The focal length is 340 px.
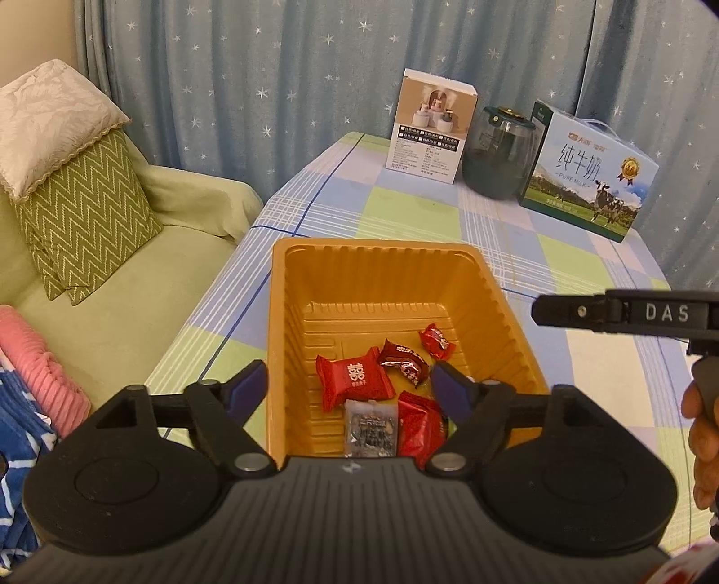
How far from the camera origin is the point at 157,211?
3.083ft

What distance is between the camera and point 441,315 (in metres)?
0.36

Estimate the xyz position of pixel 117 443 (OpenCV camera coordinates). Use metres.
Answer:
(-0.053, 0.036, 0.056)

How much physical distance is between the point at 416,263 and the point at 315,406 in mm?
173

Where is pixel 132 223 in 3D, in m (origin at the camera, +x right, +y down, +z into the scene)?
(-0.623, -0.173, 0.798)

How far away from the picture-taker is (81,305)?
67.6 centimetres

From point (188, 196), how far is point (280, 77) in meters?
0.43

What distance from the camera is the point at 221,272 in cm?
36.7

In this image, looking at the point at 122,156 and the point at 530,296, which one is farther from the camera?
the point at 122,156

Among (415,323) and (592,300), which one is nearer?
(592,300)

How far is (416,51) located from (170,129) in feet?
2.71

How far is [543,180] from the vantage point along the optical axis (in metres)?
0.54

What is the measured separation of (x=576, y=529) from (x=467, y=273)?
324 mm

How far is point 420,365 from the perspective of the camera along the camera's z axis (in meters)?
0.29

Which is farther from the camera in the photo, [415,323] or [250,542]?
[415,323]

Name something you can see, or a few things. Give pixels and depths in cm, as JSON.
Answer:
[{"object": "orange tray", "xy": [377, 251], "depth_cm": 32.7}]

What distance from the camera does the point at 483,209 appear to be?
54.8cm

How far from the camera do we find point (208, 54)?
0.73 m
